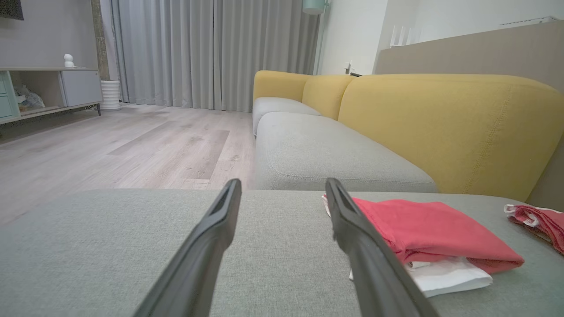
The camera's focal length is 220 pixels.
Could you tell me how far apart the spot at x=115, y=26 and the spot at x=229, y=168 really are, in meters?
3.167
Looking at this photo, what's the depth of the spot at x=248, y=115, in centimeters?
322.8
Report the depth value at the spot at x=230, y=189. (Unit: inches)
3.6
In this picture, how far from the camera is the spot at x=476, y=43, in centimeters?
92.4
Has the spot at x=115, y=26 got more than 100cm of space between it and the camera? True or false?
true
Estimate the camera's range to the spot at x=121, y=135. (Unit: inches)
69.4
